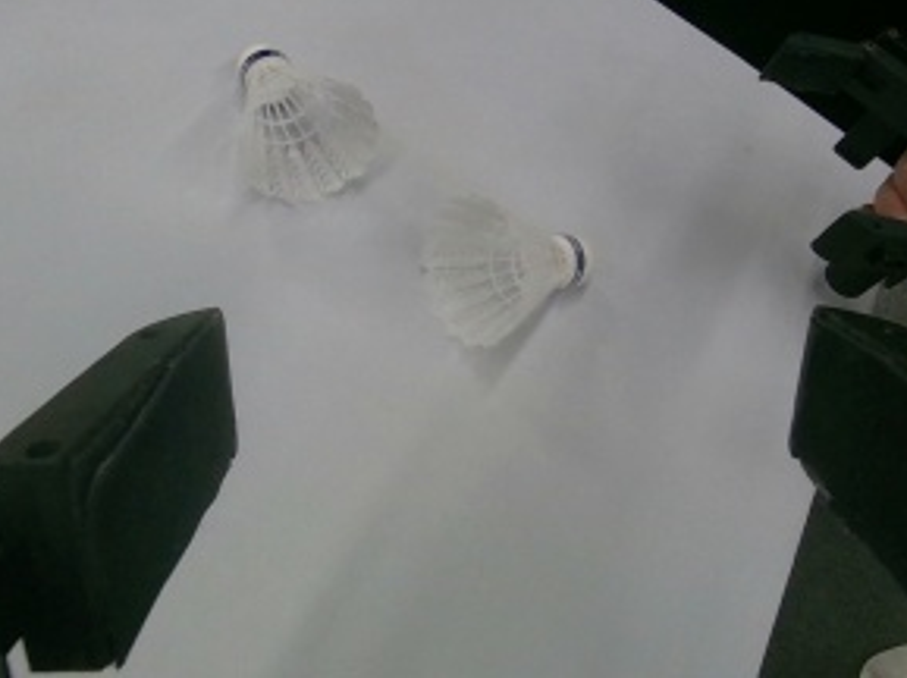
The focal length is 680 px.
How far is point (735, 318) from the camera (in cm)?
36.1
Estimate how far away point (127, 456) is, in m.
0.068
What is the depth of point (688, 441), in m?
0.316
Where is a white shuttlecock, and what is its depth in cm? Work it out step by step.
Pixel: (497, 262)
Edge pixels: (454, 198), (532, 312)
Size in pixels = √((532 − 454)² + (312 − 198)²) = 138 px
True size ≈ 6.2 cm
Distance = focal length × true size / size in pixels = 680 × 6.2 / 138 = 30.6 cm
